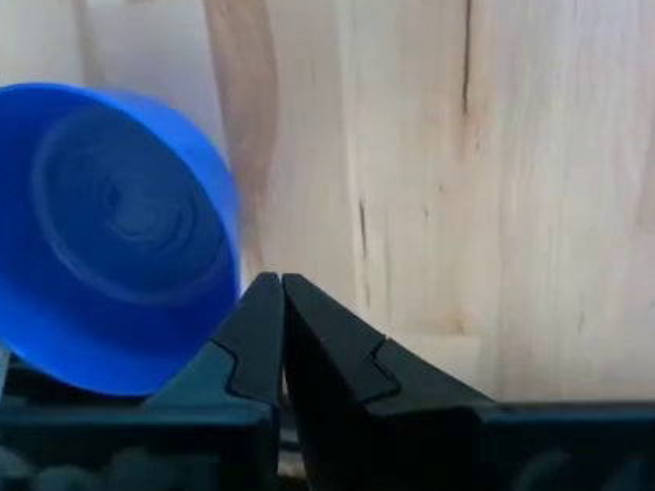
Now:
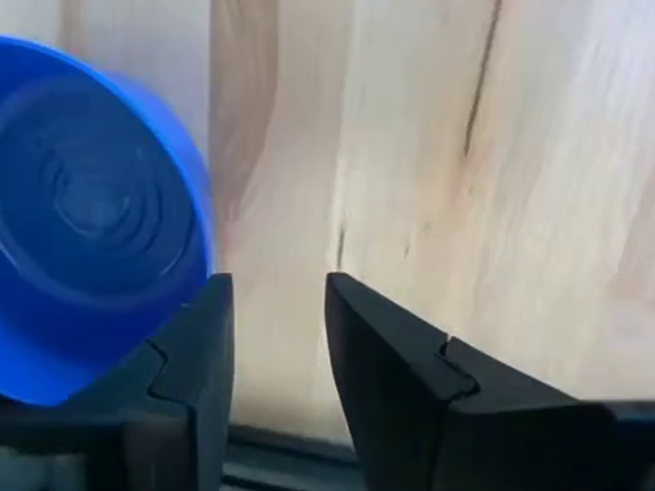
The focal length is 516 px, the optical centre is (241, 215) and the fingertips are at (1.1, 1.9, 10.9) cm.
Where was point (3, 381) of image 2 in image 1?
[79, 375]
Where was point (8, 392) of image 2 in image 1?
[83, 384]
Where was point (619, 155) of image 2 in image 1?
[618, 90]
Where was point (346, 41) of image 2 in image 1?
[334, 28]
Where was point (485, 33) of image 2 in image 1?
out of view
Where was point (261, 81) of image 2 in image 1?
[263, 78]
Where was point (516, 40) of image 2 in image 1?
out of view
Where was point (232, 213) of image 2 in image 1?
[258, 202]
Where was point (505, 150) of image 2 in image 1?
[504, 102]
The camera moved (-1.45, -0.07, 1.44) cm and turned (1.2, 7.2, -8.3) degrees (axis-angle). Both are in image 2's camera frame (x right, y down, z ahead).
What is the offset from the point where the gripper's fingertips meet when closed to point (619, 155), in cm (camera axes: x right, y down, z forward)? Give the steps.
Same point in image 1: (618, 90)
Lens distortion: small
Corrected for the turn = (618, 90) rotated by (-1.2, -7.2, 8.3) degrees = (537, 157)
Disparity in x = 537 - 619 = -82 px
Pixels from centre = 537 - 241 = 296 px
Depth = (focal length * move right - pixels from centre * move ahead) / disparity = (516 * (-1.45) - 296 * 1.44) / (-82) = (-748.2 - 426.24) / (-82) = -1174.44 / (-82) = 14.3 cm
Right of the camera = (x - centre x) * depth / focal length = (619 - 241) * 14.3 / 516 = 10.5 cm
Down from the camera = (y - centre y) * depth / focal length = (155 - 215) * 14.3 / 516 = -1.7 cm
Offset = (right, down, depth) - fingertips = (10.5, -1.7, 14.3) - (1.1, 1.9, 10.9) = (9.4, -3.6, 3.4) cm
Between the fingers? no
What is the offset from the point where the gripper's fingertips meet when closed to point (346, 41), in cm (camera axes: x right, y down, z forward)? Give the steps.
Same point in image 1: (334, 28)
Lens distortion: small
Corrected for the turn = (334, 28) rotated by (-1.2, -7.2, 8.3) degrees = (292, 54)
Disparity in x = 292 - 346 = -54 px
Pixels from centre = 292 - 241 = 51 px
Depth = (focal length * move right - pixels from centre * move ahead) / disparity = (516 * (-1.45) - 51 * 1.44) / (-54) = (-748.2 - 73.44) / (-54) = -821.64 / (-54) = 15.2 cm
Right of the camera = (x - centre x) * depth / focal length = (346 - 241) * 15.2 / 516 = 3.1 cm
Down from the camera = (y - centre y) * depth / focal length = (41 - 215) * 15.2 / 516 = -5.1 cm
Offset = (right, down, depth) - fingertips = (3.1, -5.1, 15.2) - (1.1, 1.9, 10.9) = (2.0, -7.0, 4.3) cm
Between the fingers? no
